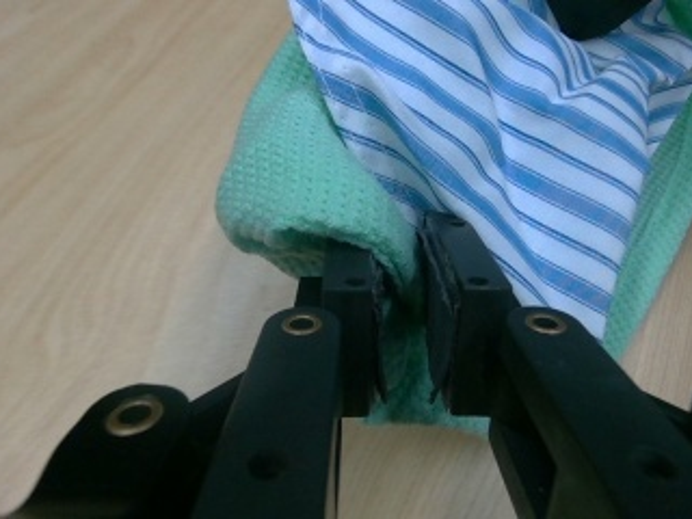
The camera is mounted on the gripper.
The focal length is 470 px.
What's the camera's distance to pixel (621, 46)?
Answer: 5.5 inches
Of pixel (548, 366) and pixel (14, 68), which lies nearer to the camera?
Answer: Pixel (548, 366)
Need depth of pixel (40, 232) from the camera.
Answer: 7.1 inches
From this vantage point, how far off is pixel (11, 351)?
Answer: 6.2 inches
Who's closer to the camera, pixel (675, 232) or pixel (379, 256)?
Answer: Pixel (379, 256)
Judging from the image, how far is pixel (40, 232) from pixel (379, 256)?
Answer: 5.9 inches
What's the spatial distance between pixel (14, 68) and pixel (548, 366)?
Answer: 10.4 inches
